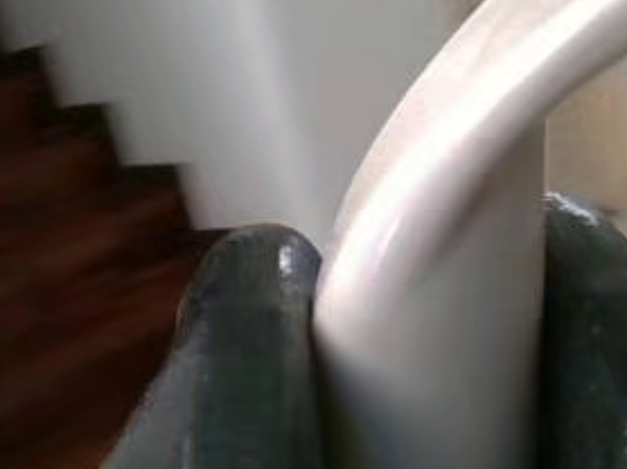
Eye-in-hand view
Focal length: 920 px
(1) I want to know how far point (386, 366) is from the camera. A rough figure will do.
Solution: 7 centimeters
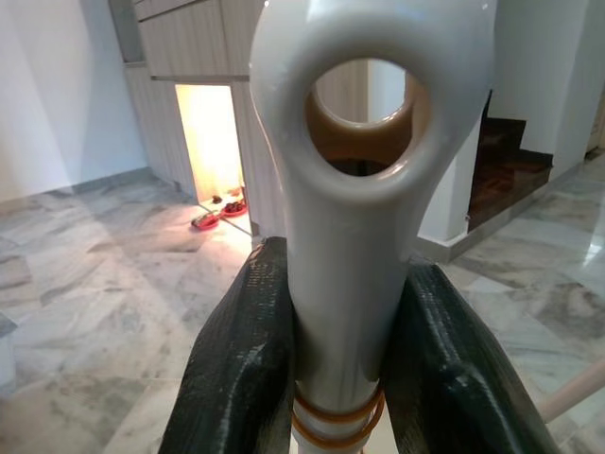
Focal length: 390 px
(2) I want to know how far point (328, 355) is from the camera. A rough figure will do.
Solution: 7 centimeters
